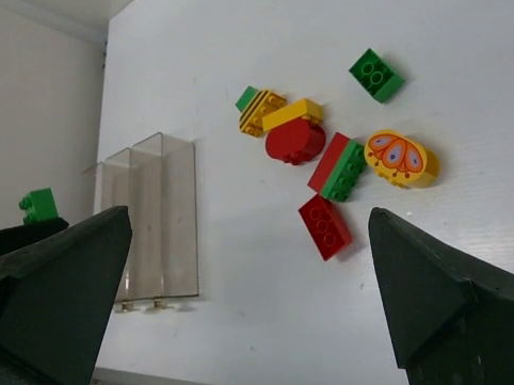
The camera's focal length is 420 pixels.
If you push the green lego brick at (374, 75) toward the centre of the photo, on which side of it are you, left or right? Right.
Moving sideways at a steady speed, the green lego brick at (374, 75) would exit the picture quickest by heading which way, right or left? Right.
